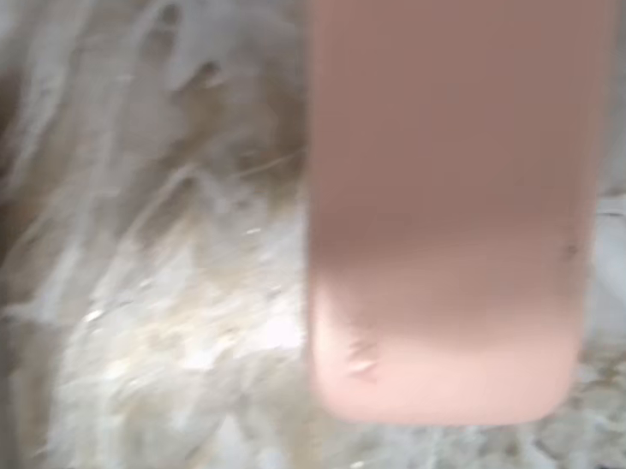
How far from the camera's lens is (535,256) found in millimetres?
136

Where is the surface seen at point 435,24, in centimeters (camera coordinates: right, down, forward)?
(2.7, -4.3, 12.2)

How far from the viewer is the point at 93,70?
155 millimetres

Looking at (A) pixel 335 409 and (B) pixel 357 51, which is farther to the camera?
(A) pixel 335 409

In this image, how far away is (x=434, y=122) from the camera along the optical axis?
5.02 inches

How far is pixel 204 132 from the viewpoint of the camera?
0.524 ft

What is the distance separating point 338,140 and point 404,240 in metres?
0.03

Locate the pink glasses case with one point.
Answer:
(460, 64)

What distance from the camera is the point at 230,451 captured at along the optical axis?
0.614ft

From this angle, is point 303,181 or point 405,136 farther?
point 303,181

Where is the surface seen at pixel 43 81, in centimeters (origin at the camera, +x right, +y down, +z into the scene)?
(-7.2, -3.9, 15.7)

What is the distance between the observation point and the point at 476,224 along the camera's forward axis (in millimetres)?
134

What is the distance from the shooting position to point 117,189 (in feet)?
0.54

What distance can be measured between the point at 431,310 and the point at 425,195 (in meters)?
0.03

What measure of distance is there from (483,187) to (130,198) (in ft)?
0.32

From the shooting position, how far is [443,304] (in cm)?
14.0

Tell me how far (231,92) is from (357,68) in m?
0.05
